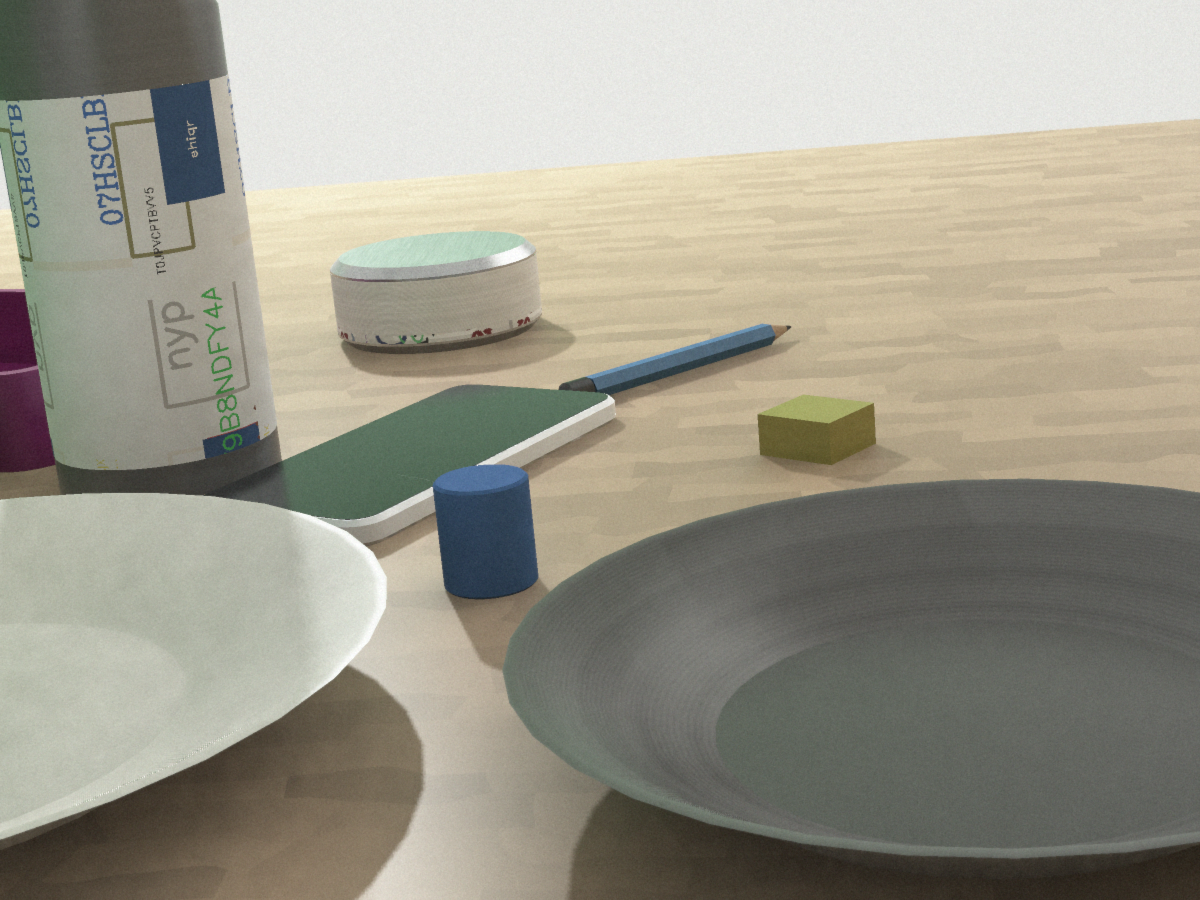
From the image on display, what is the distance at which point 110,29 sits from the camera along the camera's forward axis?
53.5 cm

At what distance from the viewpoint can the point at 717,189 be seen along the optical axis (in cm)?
110.2

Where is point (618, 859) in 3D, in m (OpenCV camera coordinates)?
(0.003, 0.074, 0.342)

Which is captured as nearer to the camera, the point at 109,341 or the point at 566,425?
the point at 109,341

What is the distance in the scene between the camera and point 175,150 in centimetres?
55.0

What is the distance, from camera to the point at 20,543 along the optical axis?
50.4cm

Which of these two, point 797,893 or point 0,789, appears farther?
point 0,789

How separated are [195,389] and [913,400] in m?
0.231

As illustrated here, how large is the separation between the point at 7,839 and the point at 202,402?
232mm

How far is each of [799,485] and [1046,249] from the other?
0.347m

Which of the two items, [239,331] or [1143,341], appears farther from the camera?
[1143,341]

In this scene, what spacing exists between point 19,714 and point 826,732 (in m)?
0.179

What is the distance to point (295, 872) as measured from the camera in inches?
13.71

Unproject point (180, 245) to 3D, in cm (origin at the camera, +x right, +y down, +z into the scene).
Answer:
(-12.3, -6.0, 55.6)

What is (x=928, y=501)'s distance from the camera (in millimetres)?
453

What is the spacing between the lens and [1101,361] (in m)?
0.651

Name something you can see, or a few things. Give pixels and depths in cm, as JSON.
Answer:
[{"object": "cylinder", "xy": [485, 531], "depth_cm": 47.2}, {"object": "can", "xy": [436, 292], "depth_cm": 74.3}]

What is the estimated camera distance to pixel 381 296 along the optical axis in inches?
29.44
